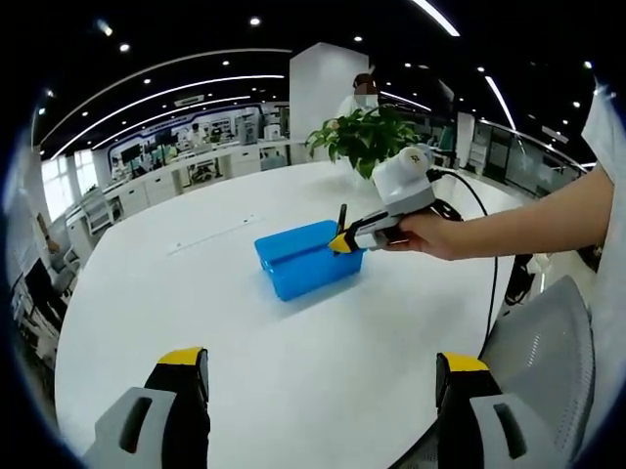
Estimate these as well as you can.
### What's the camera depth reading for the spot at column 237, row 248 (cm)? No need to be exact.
43

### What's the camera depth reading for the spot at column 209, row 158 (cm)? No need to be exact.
215

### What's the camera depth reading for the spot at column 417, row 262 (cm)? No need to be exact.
39

